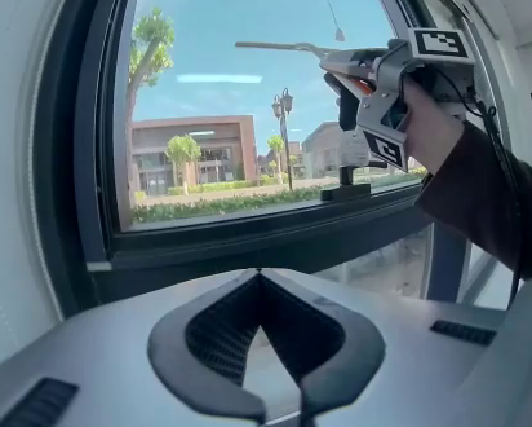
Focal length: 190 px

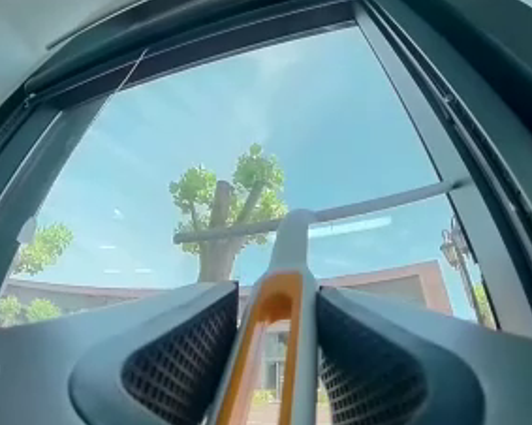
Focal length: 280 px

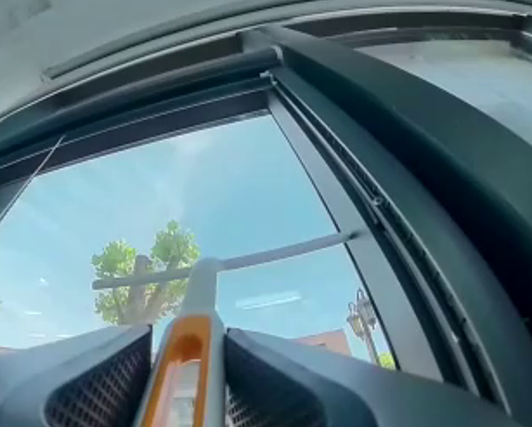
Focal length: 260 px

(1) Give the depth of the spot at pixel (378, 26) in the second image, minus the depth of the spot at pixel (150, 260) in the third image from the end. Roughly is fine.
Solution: 8 cm
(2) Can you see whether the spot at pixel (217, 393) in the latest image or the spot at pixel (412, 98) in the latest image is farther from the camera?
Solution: The spot at pixel (412, 98) in the latest image
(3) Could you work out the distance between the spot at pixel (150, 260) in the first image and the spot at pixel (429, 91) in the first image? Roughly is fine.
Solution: 36 cm
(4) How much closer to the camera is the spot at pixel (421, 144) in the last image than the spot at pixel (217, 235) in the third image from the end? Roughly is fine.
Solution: 8 cm
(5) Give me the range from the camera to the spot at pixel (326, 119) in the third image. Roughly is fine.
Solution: 26 cm
